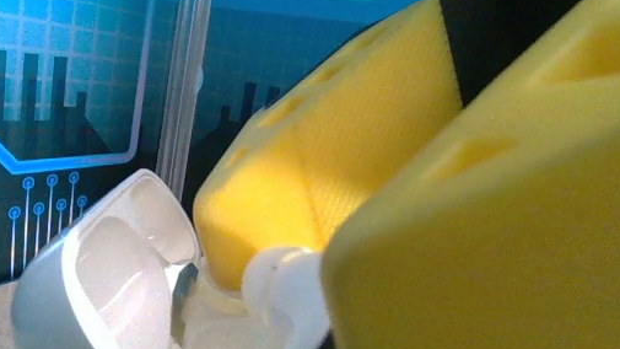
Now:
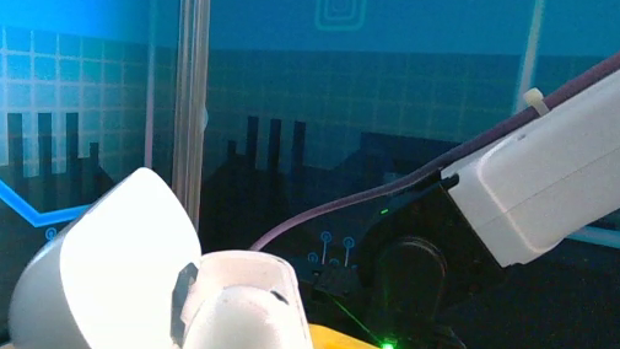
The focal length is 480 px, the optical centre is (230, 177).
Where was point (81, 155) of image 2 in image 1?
[67, 104]
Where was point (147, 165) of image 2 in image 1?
[136, 123]
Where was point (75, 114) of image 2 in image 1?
[64, 59]
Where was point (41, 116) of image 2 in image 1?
[27, 56]
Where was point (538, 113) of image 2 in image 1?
moved
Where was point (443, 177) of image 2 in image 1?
moved
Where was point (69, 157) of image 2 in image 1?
[54, 105]
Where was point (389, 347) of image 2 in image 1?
hidden
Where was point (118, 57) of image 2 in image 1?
[115, 3]
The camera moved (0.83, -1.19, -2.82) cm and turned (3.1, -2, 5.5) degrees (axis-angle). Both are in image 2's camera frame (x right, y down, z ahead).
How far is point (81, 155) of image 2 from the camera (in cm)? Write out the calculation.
Same point in image 1: (67, 104)
Lens distortion: small
Corrected for the turn = (67, 104) rotated by (-3.1, 2, -5.5) degrees = (81, 146)
Parallax in y = 146 - 155 = -9 px, too small to triangulate
Depth ~ 69.9 cm
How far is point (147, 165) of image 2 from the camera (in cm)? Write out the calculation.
Same point in image 1: (136, 123)
Lens distortion: small
Corrected for the turn = (136, 123) rotated by (-3.1, 2, -5.5) degrees = (150, 158)
Parallax in y = 158 - 165 = -7 px, too small to triangulate
Depth ~ 80.9 cm
